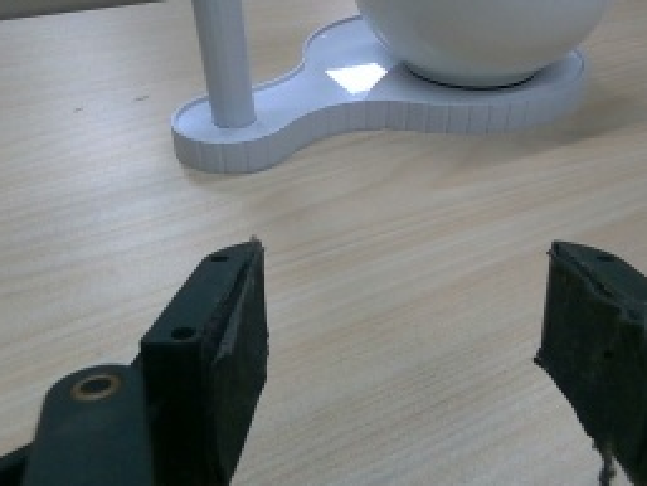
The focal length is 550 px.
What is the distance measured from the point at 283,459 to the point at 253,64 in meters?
0.272

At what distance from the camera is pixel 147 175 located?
0.798 feet

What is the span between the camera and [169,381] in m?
0.070

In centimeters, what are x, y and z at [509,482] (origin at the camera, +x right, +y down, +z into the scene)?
(4.4, 5.7, 12.6)

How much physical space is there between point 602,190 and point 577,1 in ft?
0.278

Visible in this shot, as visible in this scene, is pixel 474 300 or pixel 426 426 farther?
pixel 474 300

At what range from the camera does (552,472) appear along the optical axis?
0.127m

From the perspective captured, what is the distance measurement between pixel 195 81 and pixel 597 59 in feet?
0.850

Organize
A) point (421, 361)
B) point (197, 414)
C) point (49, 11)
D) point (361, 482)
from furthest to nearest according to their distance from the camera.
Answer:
point (49, 11)
point (421, 361)
point (361, 482)
point (197, 414)

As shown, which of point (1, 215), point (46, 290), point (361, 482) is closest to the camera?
point (361, 482)

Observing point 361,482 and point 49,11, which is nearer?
point 361,482

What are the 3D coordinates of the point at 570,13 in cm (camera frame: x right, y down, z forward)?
(11.0, -10.2, 23.4)

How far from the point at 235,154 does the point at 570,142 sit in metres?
0.160

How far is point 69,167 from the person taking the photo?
0.249 metres

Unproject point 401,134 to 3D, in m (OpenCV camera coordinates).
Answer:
(0.039, -0.053, 0.267)

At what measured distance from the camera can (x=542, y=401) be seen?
0.143 meters

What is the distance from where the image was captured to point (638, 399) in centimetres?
6.9

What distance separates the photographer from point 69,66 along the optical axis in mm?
350

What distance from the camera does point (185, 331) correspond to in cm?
7.2

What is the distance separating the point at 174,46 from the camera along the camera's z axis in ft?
1.239

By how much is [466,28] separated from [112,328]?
0.614 ft

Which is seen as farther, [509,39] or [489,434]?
[509,39]

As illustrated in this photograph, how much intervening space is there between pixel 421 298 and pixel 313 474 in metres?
0.068
